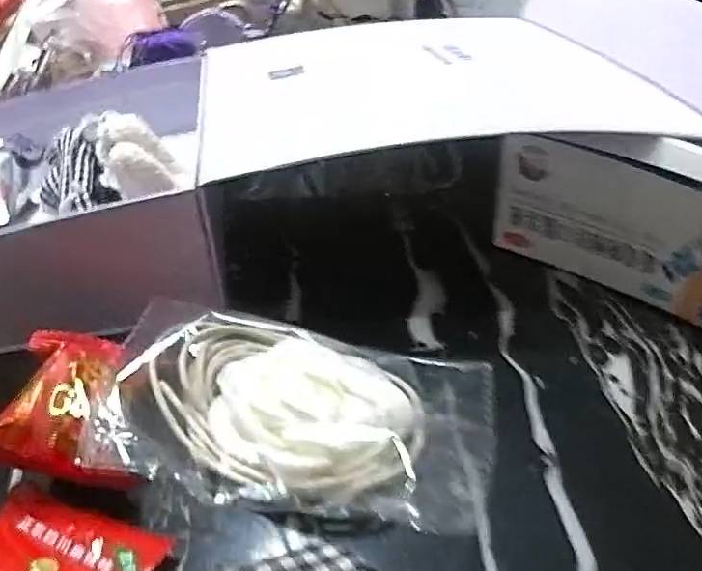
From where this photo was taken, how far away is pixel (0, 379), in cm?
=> Pixel (0, 379) sits about 20.9 centimetres away.
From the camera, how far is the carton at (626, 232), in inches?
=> It's about 9.3 inches away.
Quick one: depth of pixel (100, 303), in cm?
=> Estimated at 21.8 centimetres.
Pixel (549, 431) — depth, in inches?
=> It's 7.4 inches away.
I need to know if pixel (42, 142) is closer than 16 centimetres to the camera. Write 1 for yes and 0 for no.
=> 0
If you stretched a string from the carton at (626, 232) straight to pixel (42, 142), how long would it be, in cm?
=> Somewhere around 36.4 centimetres.
